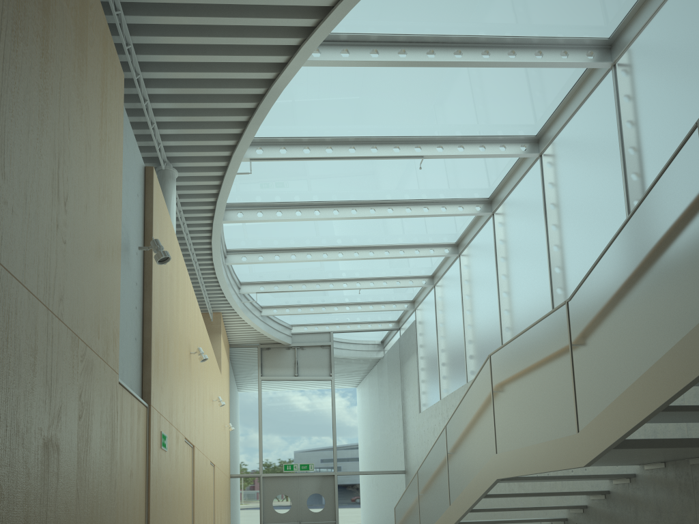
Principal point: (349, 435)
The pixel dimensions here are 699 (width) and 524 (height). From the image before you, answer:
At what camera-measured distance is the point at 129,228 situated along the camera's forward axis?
4.32 meters

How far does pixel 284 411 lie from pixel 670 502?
37.0 feet

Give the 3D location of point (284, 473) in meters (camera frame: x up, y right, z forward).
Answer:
(-1.02, -1.71, 15.39)

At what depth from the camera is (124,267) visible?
4.15 meters

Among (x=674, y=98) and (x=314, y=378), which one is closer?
(x=674, y=98)

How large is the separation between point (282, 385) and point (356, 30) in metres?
10.5

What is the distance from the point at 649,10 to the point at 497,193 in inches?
148

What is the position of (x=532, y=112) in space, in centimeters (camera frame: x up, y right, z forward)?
(412, 233, 740)

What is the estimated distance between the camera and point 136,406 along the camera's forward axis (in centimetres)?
429

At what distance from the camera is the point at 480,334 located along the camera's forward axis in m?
10.3

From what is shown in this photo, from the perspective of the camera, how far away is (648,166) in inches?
228

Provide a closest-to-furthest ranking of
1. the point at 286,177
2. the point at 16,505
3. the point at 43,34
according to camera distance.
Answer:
1. the point at 16,505
2. the point at 43,34
3. the point at 286,177

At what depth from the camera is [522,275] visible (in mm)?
8626

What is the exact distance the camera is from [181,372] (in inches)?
252

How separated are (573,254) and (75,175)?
608 centimetres

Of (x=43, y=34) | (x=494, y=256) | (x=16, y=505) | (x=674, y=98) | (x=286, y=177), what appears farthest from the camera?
(x=494, y=256)

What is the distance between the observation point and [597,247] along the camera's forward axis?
6.69 m

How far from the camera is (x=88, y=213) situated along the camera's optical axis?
305cm

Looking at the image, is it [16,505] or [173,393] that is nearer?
[16,505]

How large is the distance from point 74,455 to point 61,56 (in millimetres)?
1843

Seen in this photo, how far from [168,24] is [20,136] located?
367 centimetres

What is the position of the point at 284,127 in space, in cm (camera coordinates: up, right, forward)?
(382, -81, 719)

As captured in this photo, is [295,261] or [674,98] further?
[295,261]
